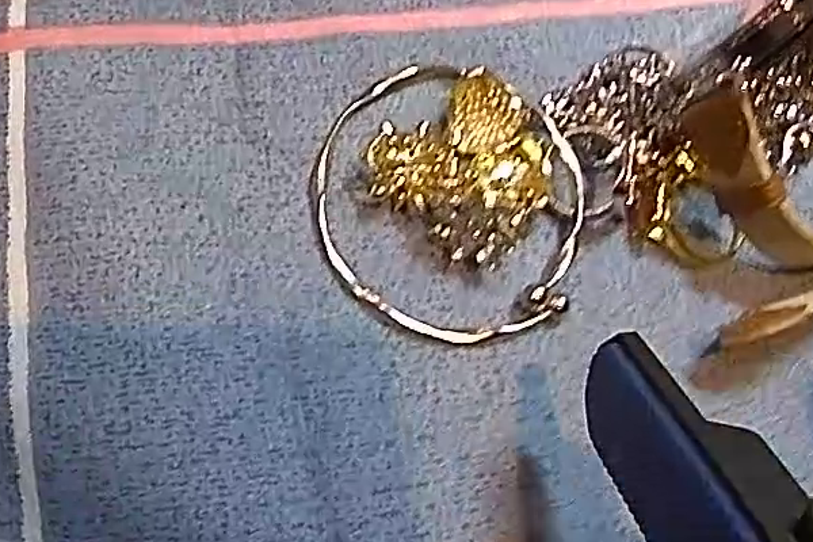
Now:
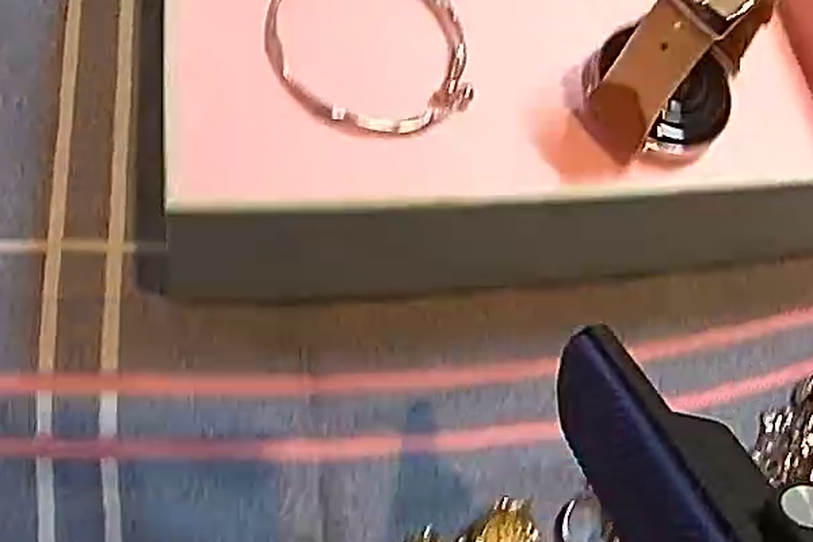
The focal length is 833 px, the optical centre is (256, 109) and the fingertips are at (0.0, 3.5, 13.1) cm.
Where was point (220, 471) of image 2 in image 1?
[128, 54]
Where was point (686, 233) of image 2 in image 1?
out of view
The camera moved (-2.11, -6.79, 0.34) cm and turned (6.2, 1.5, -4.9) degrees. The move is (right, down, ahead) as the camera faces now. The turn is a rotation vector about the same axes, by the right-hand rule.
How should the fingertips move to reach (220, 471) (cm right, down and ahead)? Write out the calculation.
In image 1: (128, 54)
Lens distortion: too large to triangulate
Estimated depth ~ 15.6 cm
Right of the camera ~ -0.7 cm
Down from the camera ~ 7.3 cm
Offset = (right, down, depth) - fingertips = (-0.7, 7.3, 15.6) - (0.0, 3.5, 13.1) = (-0.7, 3.8, 2.5) cm
Would the fingertips close on that exact spot? no
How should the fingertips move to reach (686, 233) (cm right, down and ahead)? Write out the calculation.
In image 1: out of view, so can't triangulate
Estimated depth ~ 16.1 cm
Right of the camera ~ 9.3 cm
Down from the camera ~ 2.7 cm
Offset = (right, down, depth) - fingertips = (9.3, 2.7, 16.1) - (0.0, 3.5, 13.1) = (9.3, -0.8, 3.0) cm
Would the fingertips close on that exact spot? no
